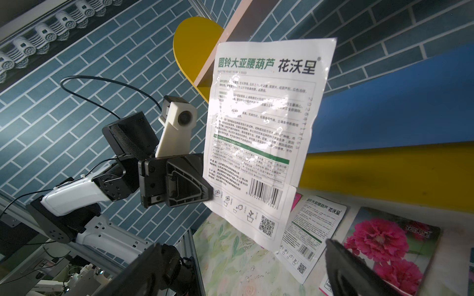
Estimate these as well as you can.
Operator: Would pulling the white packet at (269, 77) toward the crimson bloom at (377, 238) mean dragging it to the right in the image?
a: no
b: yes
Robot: b: yes
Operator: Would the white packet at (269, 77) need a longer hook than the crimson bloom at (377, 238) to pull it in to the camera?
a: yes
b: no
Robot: b: no
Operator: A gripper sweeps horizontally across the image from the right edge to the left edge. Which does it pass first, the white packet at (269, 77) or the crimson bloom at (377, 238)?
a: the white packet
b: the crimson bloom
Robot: b: the crimson bloom
